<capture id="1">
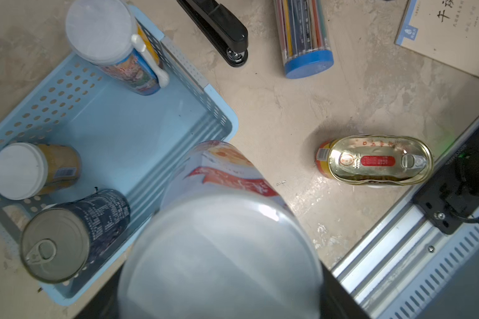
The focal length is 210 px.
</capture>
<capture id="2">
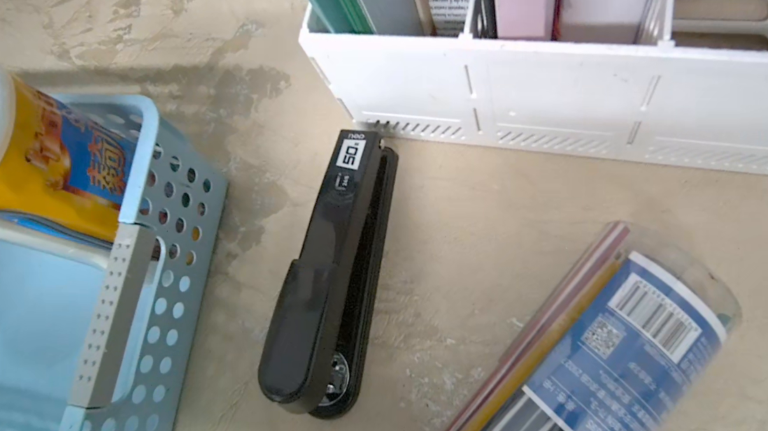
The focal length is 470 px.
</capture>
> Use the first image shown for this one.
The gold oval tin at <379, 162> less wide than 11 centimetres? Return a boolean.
True
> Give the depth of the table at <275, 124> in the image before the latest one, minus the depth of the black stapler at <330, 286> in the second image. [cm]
10.3 centimetres.
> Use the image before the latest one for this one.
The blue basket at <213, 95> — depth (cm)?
About 25.4 centimetres.
